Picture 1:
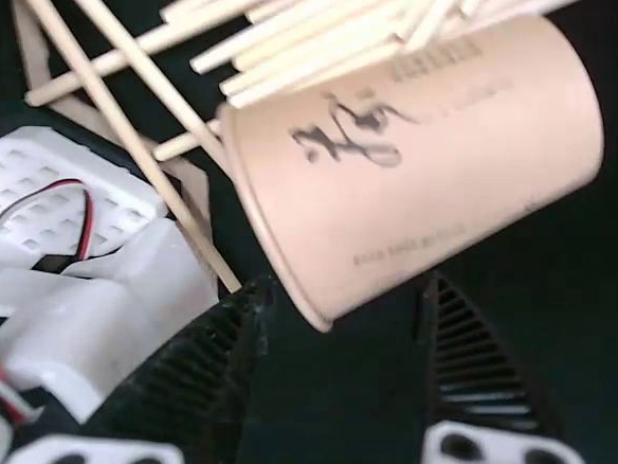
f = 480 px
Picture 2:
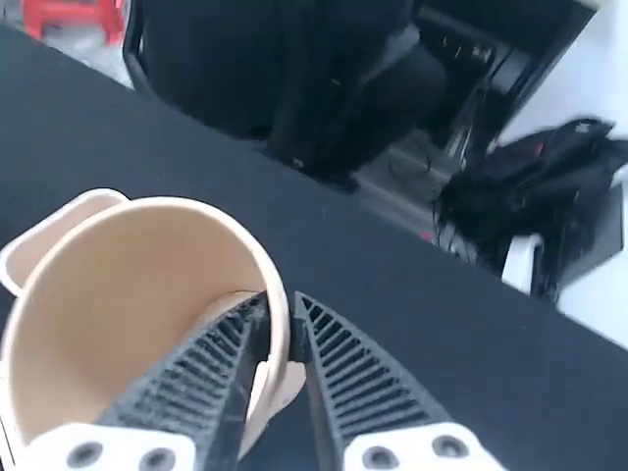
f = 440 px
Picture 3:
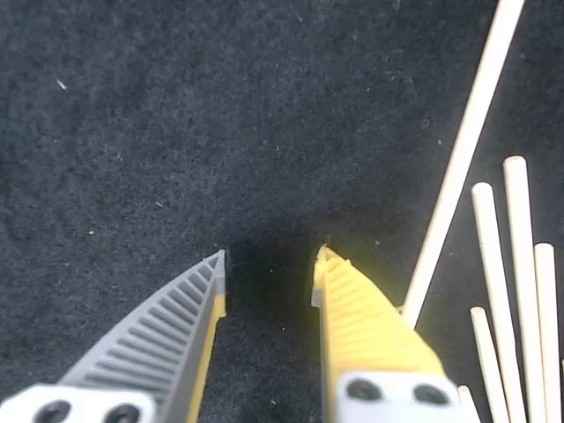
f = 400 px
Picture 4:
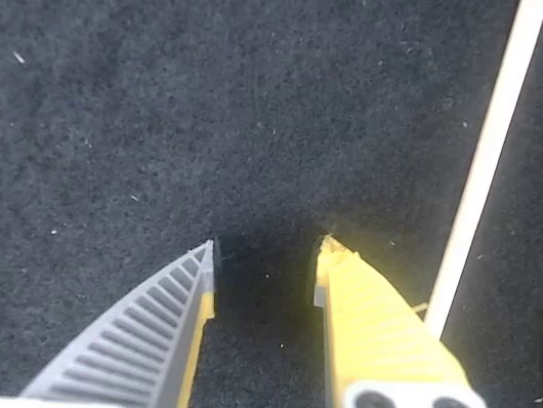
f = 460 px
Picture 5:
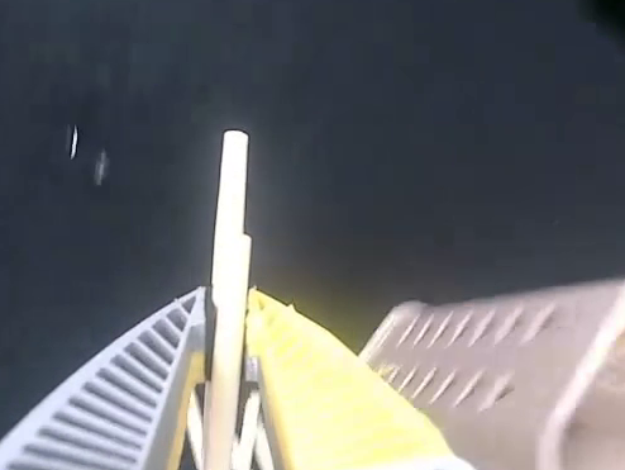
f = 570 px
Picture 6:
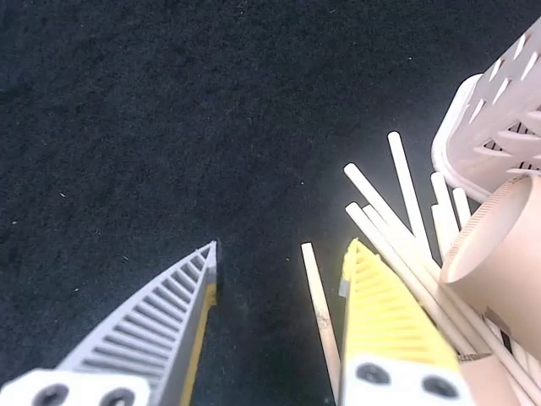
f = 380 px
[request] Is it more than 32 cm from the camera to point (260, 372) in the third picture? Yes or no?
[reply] No.
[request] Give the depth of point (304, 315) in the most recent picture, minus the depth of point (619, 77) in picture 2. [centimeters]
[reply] -77.3 cm.
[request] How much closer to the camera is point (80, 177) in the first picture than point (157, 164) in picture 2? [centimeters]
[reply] 29.8 cm.
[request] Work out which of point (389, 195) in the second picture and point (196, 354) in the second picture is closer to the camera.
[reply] Point (196, 354) in the second picture.
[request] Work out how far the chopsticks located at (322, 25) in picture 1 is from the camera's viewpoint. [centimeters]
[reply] 15.2 cm.
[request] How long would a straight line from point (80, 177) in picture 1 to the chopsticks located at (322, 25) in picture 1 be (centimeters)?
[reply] 9.4 cm.
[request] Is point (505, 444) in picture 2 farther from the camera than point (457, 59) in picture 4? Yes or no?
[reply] Yes.
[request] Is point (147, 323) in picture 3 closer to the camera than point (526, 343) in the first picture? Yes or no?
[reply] Yes.
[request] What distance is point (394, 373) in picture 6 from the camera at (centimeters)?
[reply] 7.3 cm.
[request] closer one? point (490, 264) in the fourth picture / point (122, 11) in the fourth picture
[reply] Point (122, 11) in the fourth picture.
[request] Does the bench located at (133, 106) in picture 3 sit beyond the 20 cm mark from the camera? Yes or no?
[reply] No.
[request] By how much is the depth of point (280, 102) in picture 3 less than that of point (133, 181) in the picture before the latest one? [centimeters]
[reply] 16.2 cm.
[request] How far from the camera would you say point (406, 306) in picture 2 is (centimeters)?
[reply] 42.1 cm.
